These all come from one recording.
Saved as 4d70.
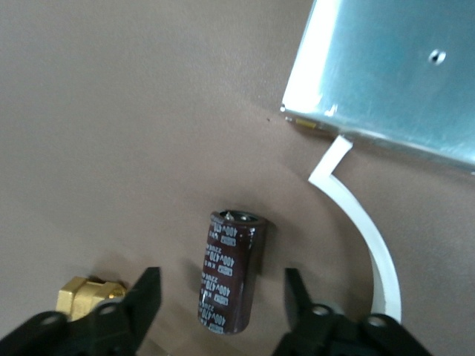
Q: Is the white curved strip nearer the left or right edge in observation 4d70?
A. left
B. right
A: B
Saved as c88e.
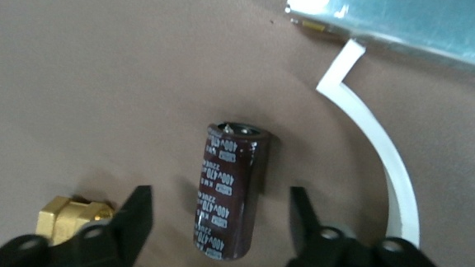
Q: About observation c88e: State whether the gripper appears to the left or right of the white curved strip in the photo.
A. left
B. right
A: A
